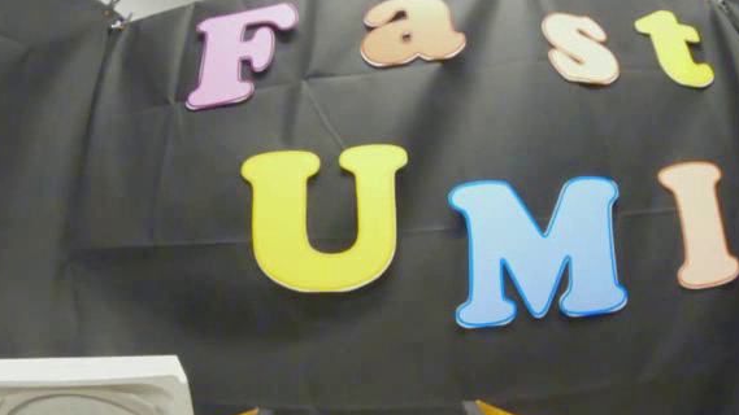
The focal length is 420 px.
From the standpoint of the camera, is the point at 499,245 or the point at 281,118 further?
the point at 281,118

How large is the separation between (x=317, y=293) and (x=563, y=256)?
1.686ft

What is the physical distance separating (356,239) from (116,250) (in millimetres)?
612

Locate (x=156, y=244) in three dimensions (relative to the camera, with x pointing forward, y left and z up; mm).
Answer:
(895, 509, -94)

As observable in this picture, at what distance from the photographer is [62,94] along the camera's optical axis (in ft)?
2.958

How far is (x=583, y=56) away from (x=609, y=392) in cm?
89.3

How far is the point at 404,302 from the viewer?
807mm

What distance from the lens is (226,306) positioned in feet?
2.764

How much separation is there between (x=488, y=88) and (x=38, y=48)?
119.6 cm

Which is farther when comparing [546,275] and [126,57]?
[126,57]

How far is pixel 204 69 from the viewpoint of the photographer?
102.6 centimetres

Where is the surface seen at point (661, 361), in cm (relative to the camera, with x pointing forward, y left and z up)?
(68.6, -64.7, -36.9)

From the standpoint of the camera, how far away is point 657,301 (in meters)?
0.718

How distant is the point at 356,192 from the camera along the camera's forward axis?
0.885 meters

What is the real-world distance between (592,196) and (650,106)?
33.6cm

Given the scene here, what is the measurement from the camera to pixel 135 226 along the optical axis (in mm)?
913

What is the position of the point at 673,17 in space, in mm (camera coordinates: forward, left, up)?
(862, -901, 663)

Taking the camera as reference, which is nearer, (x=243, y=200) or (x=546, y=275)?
(x=546, y=275)

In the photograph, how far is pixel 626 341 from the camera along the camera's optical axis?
0.712 meters

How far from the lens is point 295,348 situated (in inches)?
31.74

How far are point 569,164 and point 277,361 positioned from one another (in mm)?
791
